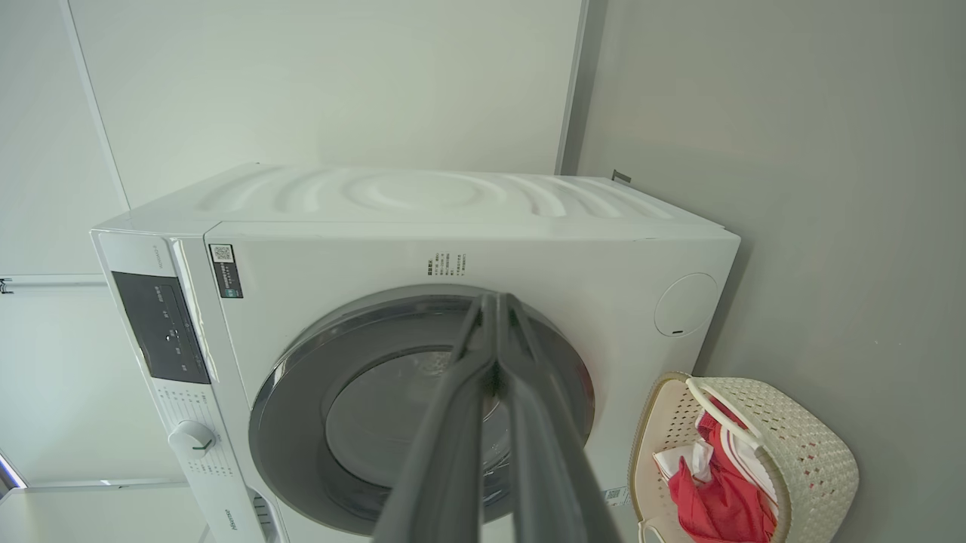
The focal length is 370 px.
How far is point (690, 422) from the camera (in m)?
0.51
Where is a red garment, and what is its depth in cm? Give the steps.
Pixel: (726, 513)
Opposite edges: (678, 516), (741, 475)
Span in pixels = √((741 − 678)² + (516 − 475)²) = 75 px
Real span ≈ 9.2 cm
Distance = focal length × real span ÷ span in pixels = 370 × 9.2 ÷ 75 = 45.4 cm
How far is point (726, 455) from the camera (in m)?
0.46
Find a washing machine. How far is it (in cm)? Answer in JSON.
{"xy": [299, 276], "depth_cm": 41.0}
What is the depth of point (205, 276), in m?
0.39
